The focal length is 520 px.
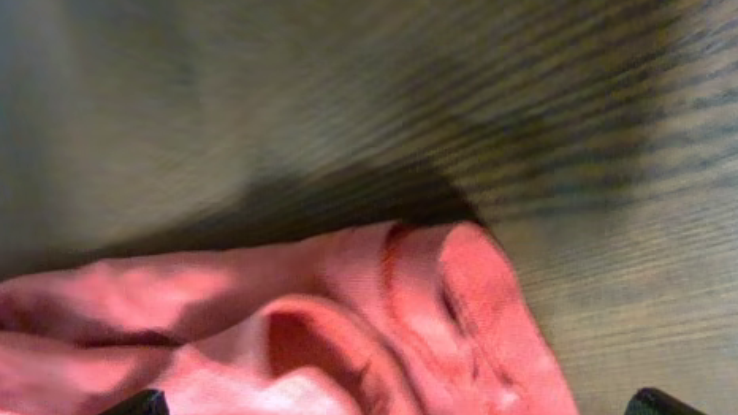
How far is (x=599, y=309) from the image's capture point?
117 mm

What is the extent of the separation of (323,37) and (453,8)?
0.109 ft

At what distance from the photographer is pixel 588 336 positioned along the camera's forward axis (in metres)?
0.122

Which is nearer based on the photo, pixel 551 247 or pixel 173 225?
pixel 551 247

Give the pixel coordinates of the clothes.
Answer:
[372,373]

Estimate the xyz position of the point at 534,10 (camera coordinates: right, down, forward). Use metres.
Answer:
(0.031, -0.037, 0.097)

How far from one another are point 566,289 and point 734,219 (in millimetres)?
38

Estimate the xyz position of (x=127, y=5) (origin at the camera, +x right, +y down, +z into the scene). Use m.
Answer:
(-0.068, -0.057, 0.151)

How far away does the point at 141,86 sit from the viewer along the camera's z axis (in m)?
0.162

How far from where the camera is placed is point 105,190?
19.9 centimetres

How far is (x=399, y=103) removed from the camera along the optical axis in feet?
0.393

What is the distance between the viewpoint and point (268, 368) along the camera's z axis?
13.7 centimetres

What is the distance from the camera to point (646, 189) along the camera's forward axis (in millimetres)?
99

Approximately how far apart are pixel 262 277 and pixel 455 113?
0.079 m

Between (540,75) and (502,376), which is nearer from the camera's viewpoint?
(540,75)

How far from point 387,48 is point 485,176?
0.036 m

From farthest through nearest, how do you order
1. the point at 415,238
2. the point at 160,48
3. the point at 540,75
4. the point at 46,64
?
the point at 46,64 > the point at 160,48 > the point at 415,238 > the point at 540,75

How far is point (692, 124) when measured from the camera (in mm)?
90
